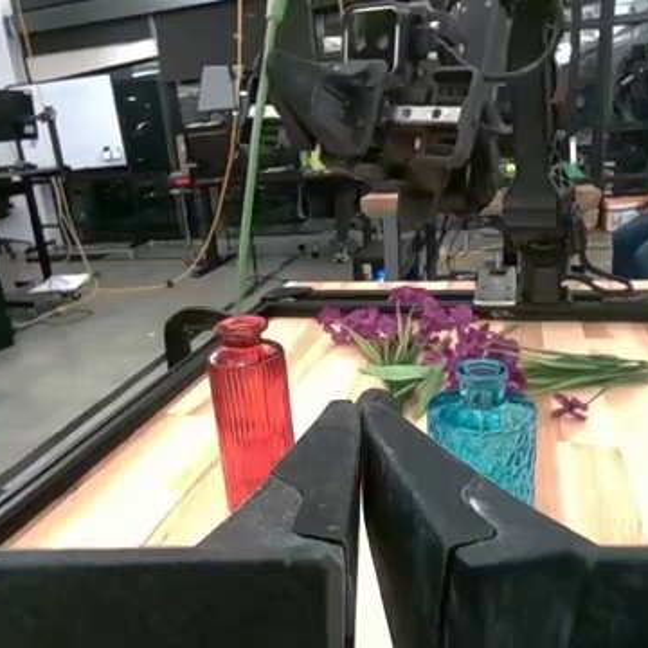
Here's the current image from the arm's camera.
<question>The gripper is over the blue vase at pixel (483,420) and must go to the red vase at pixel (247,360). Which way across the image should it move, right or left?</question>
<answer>left</answer>
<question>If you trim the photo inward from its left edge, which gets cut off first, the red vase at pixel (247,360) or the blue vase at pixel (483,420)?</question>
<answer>the red vase</answer>
